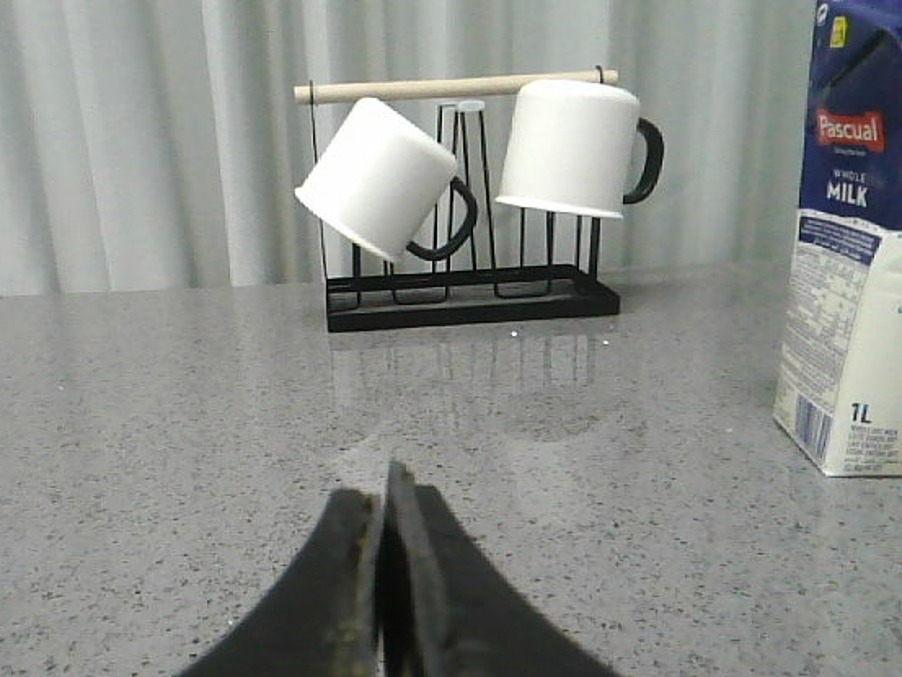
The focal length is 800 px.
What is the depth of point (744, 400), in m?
0.451
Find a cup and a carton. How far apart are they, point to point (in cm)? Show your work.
Cup: pixel (573, 129), depth ≈ 54.5 cm
Carton: pixel (839, 398), depth ≈ 35.0 cm
Difference across the image ≈ 18.5 cm
Depth difference = 54.5 − 35.0 = 19.5 cm
Total distance = √(difference across the image² + depth difference²) = √(18.5² + 19.5²) = 26.9 cm
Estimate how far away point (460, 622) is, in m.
0.073
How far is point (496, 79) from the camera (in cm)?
62.0
